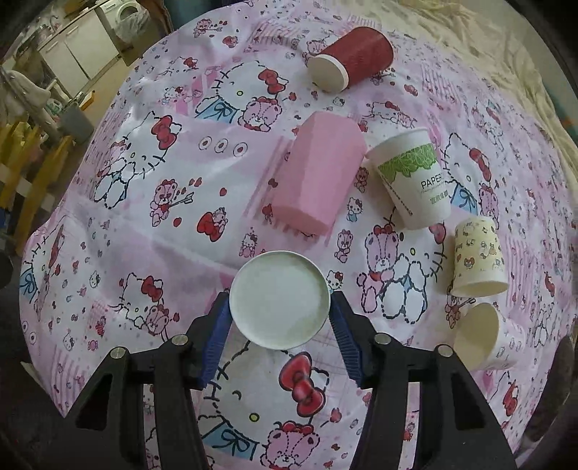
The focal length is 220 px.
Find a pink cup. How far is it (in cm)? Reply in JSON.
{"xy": [328, 150], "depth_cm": 16.3}
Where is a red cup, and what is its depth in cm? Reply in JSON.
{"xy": [346, 72], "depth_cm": 21.0}
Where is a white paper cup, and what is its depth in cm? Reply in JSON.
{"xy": [406, 163], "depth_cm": 15.5}
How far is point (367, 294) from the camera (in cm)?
18.3
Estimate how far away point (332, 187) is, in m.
0.16
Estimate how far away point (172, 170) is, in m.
0.22
